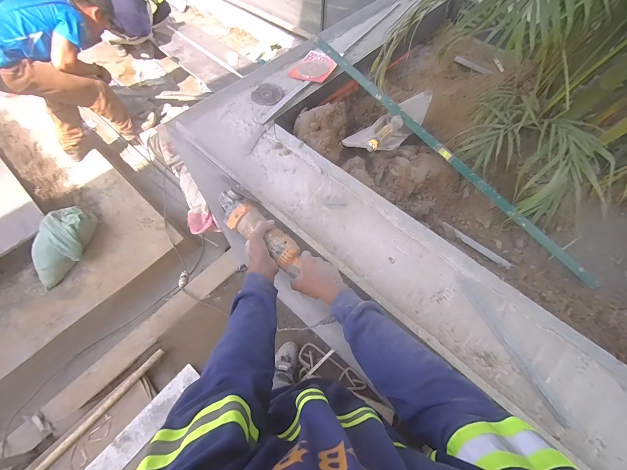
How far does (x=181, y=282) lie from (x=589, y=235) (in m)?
1.762

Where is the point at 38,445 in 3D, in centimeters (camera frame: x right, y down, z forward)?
(-118.9, 91.0, 117.6)

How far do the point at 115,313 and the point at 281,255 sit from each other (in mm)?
1605

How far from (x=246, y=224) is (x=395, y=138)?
0.486 metres

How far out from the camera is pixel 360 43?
1.014 meters

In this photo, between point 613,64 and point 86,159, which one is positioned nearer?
point 613,64

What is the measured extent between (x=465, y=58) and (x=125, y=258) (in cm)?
203.8

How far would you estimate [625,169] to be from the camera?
2.427 feet

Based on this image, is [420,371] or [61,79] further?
[61,79]

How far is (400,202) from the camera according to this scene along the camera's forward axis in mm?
772

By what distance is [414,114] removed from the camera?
0.788m

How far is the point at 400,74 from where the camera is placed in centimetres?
112.1

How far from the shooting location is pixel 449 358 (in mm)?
514

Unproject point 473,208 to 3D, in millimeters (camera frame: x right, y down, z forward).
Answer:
(487, -80, 825)

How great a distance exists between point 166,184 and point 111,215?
1.367 feet

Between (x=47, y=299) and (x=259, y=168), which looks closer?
(x=259, y=168)

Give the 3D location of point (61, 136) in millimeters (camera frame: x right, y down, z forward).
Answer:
(-1669, -650, 1800)

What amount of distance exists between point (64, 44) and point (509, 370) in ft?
7.172

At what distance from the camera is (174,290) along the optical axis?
177.3 cm

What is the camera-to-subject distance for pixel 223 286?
1554 mm

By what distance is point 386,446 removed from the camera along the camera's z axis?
0.894 ft

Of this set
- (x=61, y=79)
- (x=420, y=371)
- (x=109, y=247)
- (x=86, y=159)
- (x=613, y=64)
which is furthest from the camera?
(x=86, y=159)

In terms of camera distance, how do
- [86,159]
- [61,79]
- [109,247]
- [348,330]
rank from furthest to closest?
[86,159]
[109,247]
[61,79]
[348,330]
